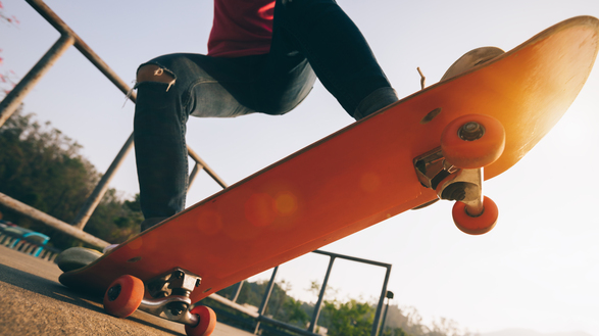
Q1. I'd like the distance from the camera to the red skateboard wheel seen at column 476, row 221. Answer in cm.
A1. Maybe 39.0 centimetres.

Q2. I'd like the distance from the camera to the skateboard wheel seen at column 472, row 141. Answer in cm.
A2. Maybe 30.7 centimetres.

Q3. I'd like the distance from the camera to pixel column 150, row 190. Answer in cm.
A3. Maybe 46.0 centimetres.

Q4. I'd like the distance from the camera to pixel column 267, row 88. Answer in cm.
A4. Maybe 57.8 centimetres.

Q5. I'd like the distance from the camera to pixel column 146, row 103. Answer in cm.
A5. Maybe 48.0 centimetres.

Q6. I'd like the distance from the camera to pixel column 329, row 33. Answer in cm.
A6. Maybe 44.6 centimetres.

